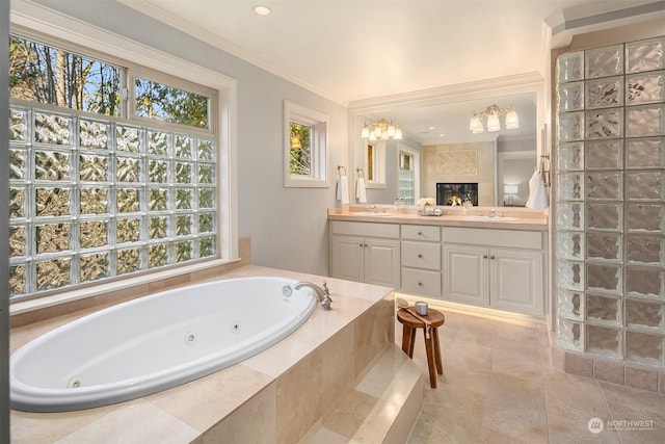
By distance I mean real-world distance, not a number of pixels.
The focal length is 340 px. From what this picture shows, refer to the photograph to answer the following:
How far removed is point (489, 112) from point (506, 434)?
9.39ft

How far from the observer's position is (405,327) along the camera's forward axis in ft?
6.79

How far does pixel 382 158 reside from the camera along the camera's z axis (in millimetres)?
4156

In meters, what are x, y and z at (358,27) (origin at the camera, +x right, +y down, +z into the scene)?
(0.18, -1.32, 2.29)

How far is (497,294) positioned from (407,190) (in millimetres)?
1507

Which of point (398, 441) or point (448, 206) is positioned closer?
point (398, 441)

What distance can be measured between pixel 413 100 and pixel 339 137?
0.93 m

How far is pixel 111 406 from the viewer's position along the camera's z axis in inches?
40.9

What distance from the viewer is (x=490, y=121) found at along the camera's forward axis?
3385 millimetres

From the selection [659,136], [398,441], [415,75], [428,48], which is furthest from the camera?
[415,75]

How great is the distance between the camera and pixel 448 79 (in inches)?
129

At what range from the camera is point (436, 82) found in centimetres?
337

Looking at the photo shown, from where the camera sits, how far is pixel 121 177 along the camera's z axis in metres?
2.10

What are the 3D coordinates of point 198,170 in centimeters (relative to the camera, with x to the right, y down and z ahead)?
(-102, -40, 258)

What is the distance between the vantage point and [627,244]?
6.58 ft

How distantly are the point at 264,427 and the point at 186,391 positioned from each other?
28cm

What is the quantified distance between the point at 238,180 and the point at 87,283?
48.2 inches

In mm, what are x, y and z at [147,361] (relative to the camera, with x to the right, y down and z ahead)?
(-1008, 757, 1831)

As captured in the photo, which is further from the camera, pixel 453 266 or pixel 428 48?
pixel 453 266

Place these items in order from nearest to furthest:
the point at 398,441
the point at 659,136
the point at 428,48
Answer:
the point at 398,441 → the point at 659,136 → the point at 428,48

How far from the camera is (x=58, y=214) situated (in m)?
1.82

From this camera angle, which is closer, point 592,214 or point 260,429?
point 260,429

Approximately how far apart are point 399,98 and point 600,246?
2470 millimetres
